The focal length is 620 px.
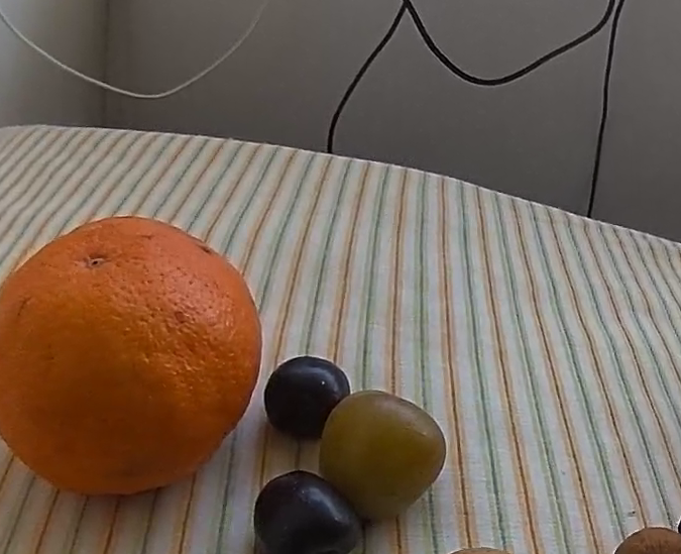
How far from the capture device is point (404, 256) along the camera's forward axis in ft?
0.81

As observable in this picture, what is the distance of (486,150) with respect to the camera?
1.622ft

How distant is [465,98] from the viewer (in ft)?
1.54

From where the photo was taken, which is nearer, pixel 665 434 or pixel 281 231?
pixel 665 434

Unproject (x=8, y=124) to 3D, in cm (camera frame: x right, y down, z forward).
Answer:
(-21.8, -10.9, 35.6)

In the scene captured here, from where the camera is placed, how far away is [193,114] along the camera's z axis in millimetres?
496

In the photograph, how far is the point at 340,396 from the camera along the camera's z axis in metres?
0.17

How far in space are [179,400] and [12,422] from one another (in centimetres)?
4.0

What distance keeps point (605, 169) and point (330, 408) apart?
0.41m

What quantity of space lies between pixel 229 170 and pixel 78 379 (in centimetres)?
18.6

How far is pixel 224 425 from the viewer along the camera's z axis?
0.458ft

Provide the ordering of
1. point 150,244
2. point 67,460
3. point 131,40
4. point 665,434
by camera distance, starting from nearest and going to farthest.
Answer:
point 67,460, point 150,244, point 665,434, point 131,40

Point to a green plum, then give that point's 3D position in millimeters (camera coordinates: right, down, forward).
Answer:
(382,452), at (10, 41, 142)

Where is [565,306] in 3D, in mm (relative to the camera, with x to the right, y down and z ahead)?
(90, 10, 238)

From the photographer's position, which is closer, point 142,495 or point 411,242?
point 142,495

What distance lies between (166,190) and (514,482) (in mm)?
193

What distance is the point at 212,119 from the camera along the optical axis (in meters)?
0.50

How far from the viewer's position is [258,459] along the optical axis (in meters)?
0.16
